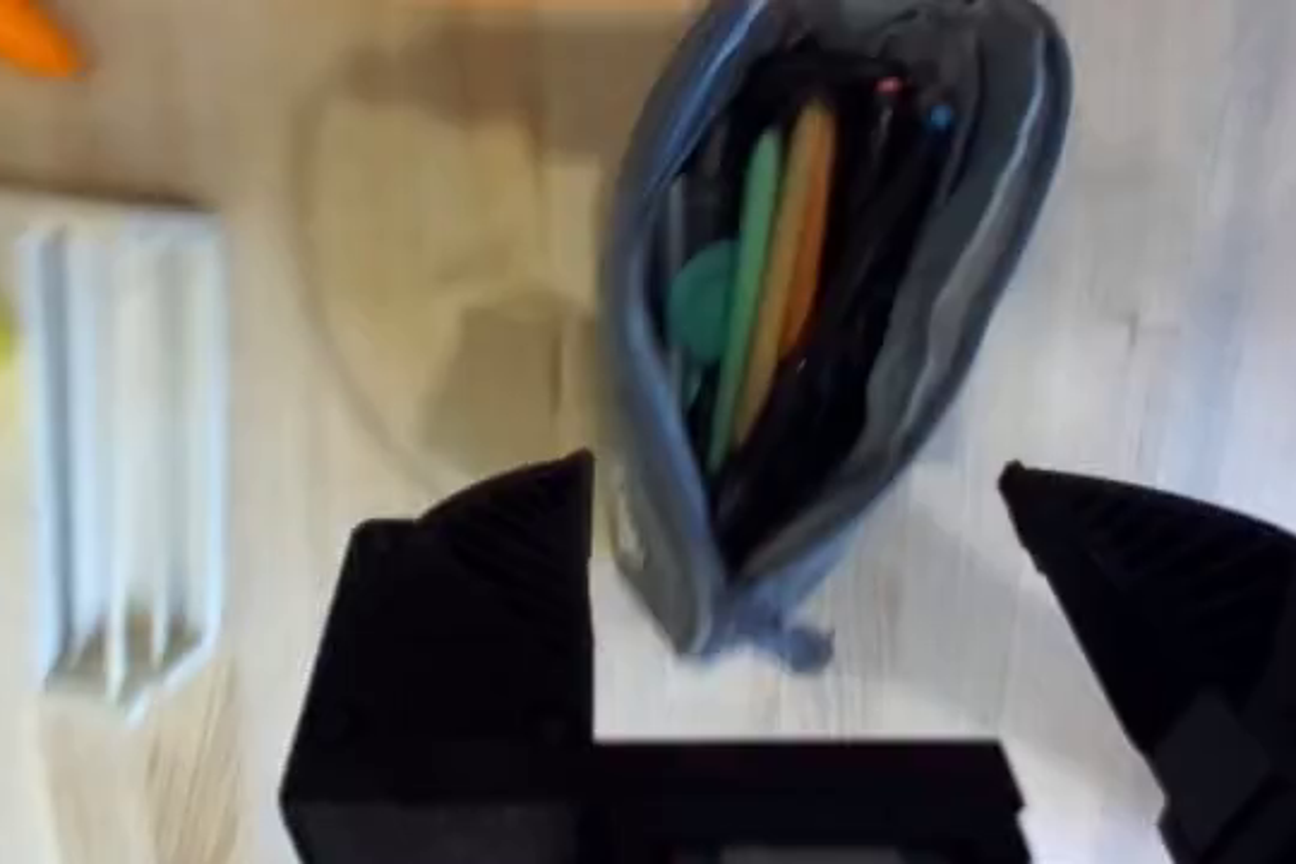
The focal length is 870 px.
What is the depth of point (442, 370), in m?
0.331
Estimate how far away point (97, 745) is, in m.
0.384
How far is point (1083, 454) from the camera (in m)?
0.328
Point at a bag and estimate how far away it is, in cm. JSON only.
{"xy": [834, 315], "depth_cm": 27.4}
